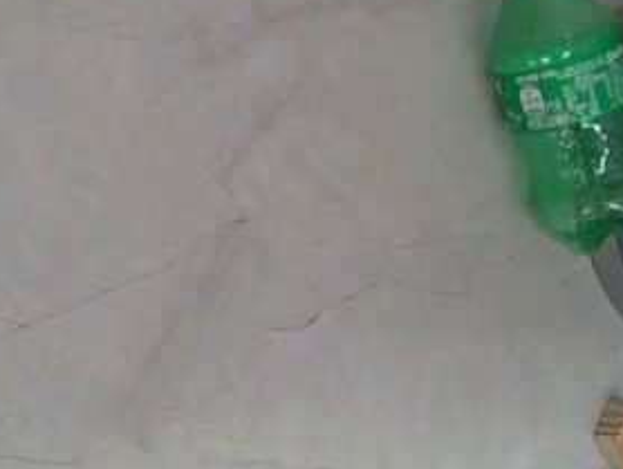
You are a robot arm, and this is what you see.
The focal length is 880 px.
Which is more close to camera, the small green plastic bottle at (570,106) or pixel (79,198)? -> pixel (79,198)
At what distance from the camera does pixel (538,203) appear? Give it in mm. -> 453
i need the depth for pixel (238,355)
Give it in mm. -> 338
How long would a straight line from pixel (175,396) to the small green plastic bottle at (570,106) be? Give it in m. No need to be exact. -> 0.22
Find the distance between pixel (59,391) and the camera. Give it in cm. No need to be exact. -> 29
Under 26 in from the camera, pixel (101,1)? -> yes
